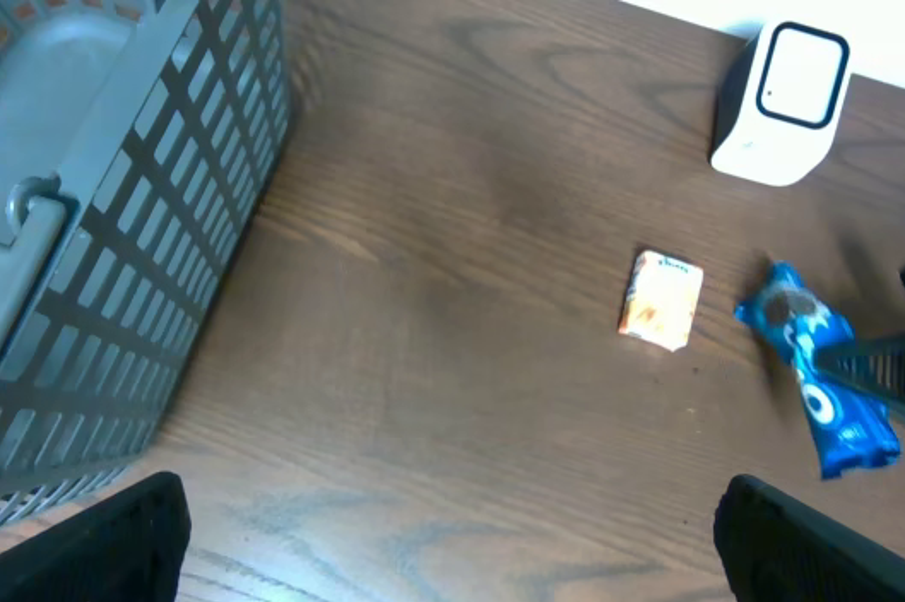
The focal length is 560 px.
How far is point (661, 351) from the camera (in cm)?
48.4
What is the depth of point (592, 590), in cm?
42.9
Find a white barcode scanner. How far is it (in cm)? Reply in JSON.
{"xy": [784, 86], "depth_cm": 47.9}
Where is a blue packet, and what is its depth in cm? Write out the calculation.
Location: (857, 443)
Opposite edges: (770, 280), (873, 468)
Apparent size = sqrt((873 - 770)^2 + (468 - 280)^2) = 214 px
True size: about 16.1 cm
Distance = focal length * true size / apparent size = 560 * 16.1 / 214 = 42.1 cm
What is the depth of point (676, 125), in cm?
54.6
